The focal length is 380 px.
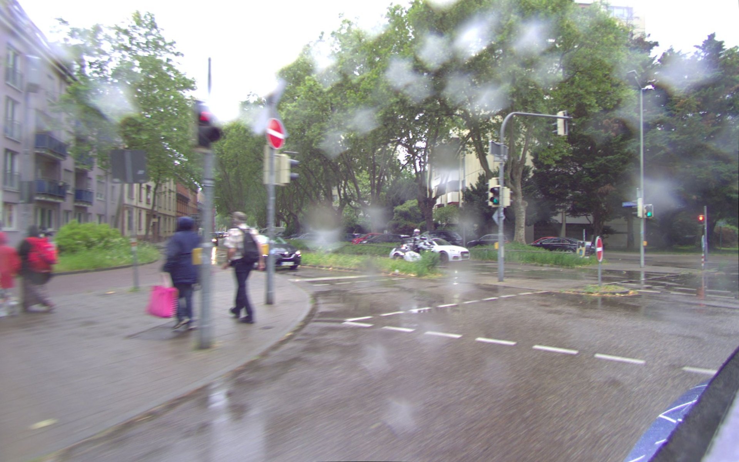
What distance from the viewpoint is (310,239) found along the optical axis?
40.1 meters

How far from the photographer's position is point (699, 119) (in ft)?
90.1

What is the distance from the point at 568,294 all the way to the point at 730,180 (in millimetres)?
34882

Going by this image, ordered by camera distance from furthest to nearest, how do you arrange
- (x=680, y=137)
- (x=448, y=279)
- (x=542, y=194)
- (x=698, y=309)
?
(x=542, y=194) > (x=680, y=137) > (x=448, y=279) > (x=698, y=309)

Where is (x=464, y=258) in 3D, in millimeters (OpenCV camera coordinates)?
(5355, 1668, 20491)

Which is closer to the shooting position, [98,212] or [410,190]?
[98,212]

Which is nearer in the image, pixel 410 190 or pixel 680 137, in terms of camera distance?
pixel 680 137

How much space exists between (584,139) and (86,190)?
130 feet

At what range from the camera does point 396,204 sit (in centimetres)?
6668

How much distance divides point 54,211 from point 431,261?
1040 inches

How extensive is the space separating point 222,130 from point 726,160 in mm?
38083

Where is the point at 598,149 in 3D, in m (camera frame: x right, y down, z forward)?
(21.15, -6.66, 34.51)

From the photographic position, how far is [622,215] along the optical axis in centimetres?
3822

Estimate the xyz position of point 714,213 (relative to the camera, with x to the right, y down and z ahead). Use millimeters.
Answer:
(26950, -937, 29406)

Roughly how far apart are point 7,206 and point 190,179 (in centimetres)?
1479

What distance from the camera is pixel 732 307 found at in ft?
23.7

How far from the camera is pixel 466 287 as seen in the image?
9.94 meters

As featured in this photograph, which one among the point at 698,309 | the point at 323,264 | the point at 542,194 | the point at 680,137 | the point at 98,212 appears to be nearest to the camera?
the point at 698,309

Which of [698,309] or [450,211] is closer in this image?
[698,309]

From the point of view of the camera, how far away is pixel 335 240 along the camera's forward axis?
3489 cm

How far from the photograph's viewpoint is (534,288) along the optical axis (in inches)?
391

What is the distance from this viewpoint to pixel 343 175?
139 ft

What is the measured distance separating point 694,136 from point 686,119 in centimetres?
210
